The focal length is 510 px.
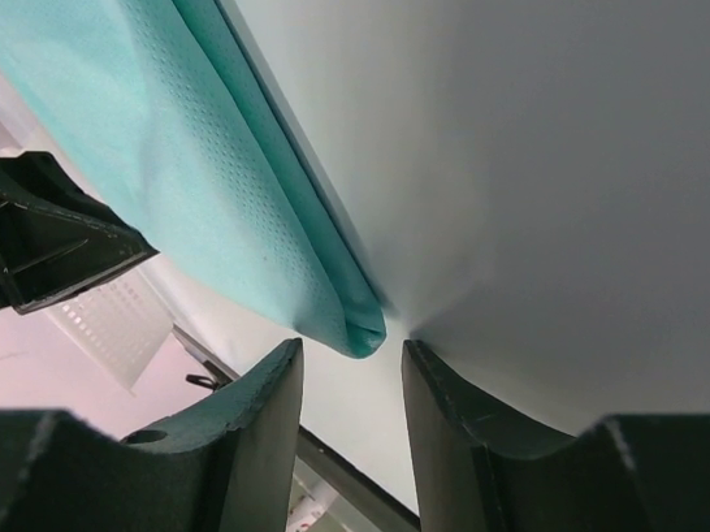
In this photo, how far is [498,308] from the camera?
11.8cm

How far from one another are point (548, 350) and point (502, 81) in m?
0.063

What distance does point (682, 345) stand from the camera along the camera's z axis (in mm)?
86

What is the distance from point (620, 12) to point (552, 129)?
19 mm

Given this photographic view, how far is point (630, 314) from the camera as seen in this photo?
9.0 centimetres

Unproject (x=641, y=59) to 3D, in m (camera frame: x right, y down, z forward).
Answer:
(0.035, -0.025, 0.062)

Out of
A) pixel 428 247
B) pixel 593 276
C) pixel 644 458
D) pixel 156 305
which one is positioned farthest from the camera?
pixel 156 305

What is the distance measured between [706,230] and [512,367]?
0.067 metres

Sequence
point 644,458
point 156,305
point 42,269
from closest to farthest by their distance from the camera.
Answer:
point 644,458 < point 42,269 < point 156,305

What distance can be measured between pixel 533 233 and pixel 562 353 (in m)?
0.033

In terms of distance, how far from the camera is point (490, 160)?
9.0 cm

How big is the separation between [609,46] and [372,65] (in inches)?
1.80

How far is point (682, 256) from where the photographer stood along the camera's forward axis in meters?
0.075

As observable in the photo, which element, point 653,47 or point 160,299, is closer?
point 653,47

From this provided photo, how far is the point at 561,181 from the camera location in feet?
0.270

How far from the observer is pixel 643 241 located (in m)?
0.078

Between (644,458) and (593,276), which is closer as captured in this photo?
(644,458)

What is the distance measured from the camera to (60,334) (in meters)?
0.818

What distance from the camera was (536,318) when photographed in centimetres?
11.0

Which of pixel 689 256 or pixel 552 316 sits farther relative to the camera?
pixel 552 316

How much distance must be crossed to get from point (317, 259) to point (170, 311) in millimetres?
598

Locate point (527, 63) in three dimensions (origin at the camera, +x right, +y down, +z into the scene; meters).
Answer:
(0.025, -0.029, 0.073)

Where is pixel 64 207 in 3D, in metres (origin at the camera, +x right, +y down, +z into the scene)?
(-0.178, -0.036, 0.308)
